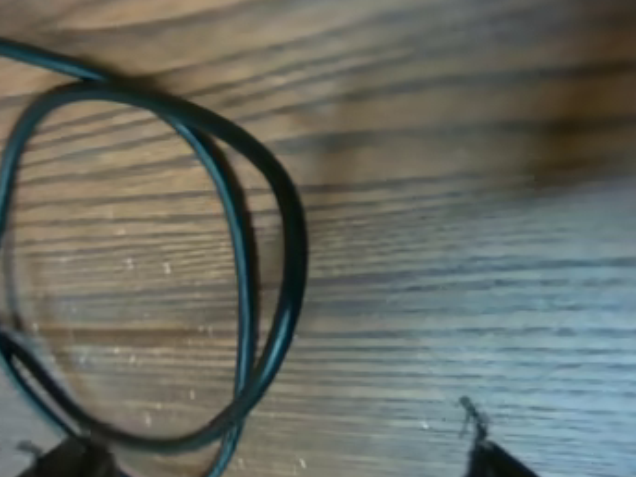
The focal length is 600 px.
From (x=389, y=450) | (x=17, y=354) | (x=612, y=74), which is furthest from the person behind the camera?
(x=17, y=354)

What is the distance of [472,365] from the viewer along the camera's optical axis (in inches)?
5.61

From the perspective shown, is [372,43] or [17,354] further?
[17,354]

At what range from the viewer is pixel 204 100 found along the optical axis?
0.455 feet

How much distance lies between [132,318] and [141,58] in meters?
0.077

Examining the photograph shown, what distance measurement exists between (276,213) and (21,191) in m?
0.081

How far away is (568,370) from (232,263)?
0.084 m

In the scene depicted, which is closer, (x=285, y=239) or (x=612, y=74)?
(x=612, y=74)

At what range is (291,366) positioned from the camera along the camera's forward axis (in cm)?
16.2

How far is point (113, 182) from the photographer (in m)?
0.158

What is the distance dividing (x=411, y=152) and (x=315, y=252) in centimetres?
3.5

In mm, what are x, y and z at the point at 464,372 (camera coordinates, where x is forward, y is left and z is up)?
(144, -35, -32)

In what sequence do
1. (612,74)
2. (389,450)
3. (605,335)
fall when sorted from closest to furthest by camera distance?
(612,74)
(605,335)
(389,450)

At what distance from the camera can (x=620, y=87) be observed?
0.357 ft

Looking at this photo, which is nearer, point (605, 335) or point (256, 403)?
point (605, 335)

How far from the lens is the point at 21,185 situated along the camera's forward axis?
170 millimetres

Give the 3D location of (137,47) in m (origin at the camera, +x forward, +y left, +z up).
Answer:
(0.139, 0.042, 0.045)

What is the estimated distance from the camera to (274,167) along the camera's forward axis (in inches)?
5.41

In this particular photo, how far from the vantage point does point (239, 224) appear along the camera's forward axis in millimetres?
146

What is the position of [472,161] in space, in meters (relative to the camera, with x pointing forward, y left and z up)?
(0.123, -0.031, 0.015)

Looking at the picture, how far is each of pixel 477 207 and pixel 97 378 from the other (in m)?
0.136

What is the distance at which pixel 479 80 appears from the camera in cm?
11.6

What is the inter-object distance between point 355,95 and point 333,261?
0.131ft
